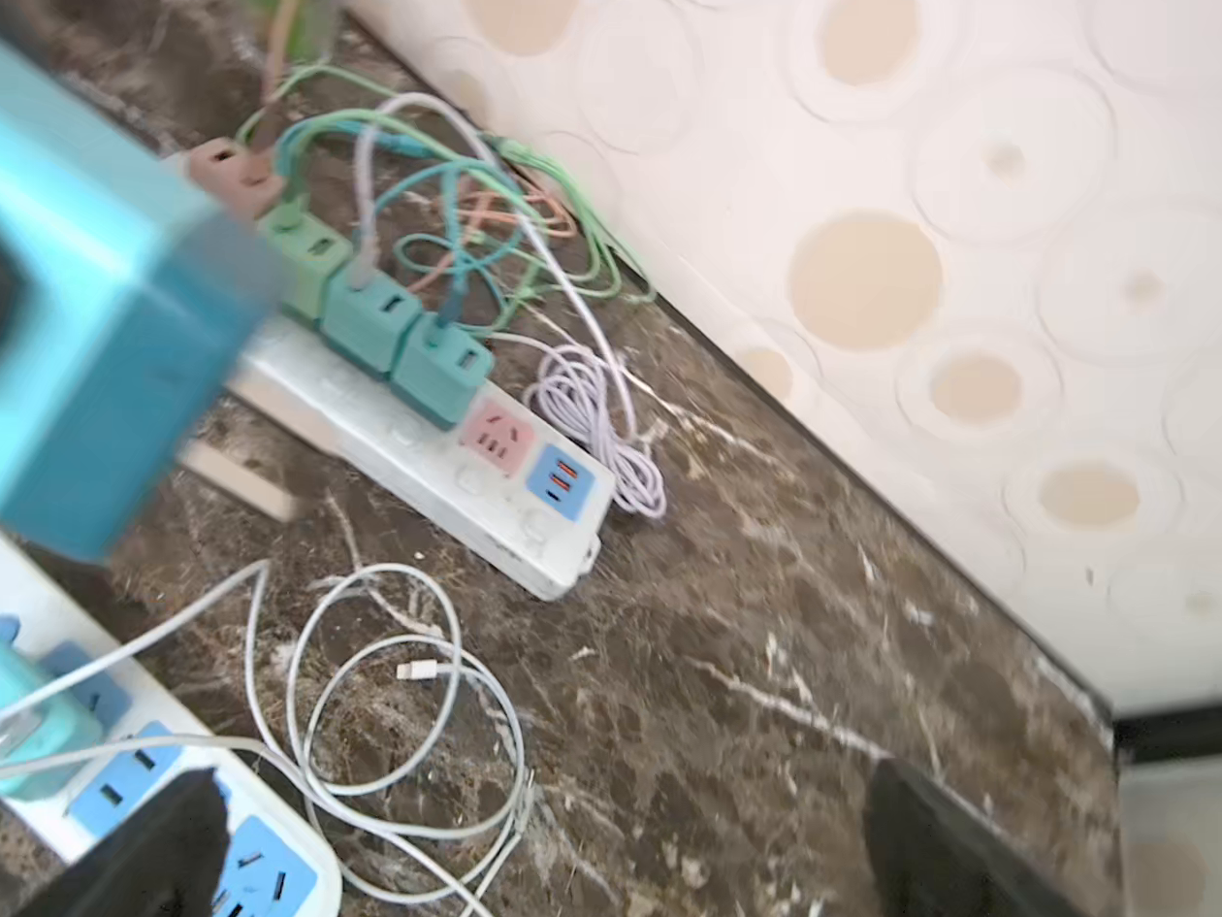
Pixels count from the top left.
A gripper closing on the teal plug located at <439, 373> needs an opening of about 39 millimetres.
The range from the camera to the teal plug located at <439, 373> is 312 millimetres.
